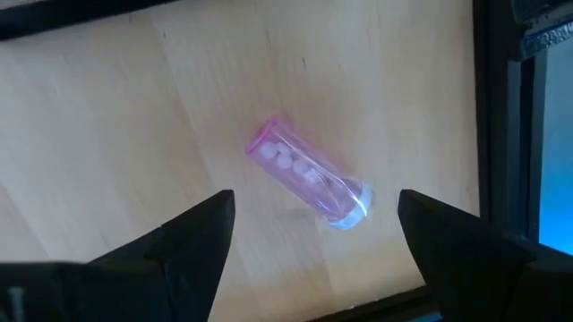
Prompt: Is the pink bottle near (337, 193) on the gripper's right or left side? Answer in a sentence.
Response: It's right for the pink bottle near (337, 193).

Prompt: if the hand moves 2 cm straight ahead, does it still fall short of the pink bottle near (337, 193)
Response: Yes.

